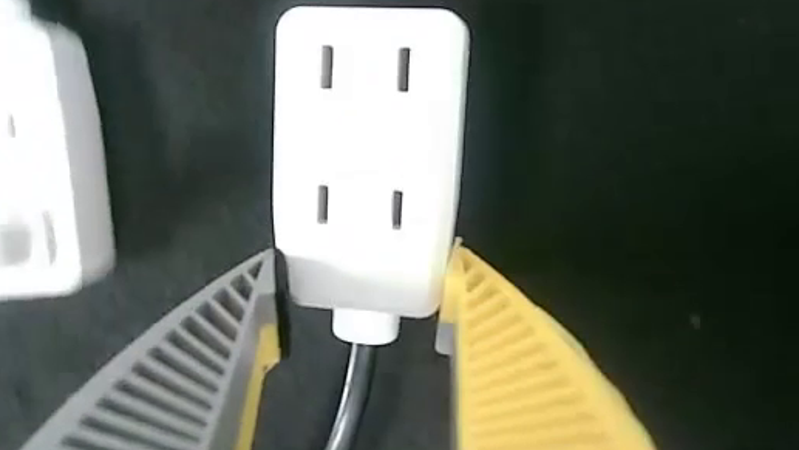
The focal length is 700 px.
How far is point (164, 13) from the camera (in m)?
0.136
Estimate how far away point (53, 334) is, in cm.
15.0
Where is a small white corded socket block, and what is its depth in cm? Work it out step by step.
Location: (370, 78)
Endpoints: (365, 342), (372, 8)
Size in pixels = √((372 − 365)² + (342 − 8)²) = 334 px
Physical size ≈ 5.4 cm
Depth = focal length × physical size ÷ size in pixels = 700 × 5.4 ÷ 334 = 11.3 cm
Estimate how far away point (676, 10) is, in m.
0.115
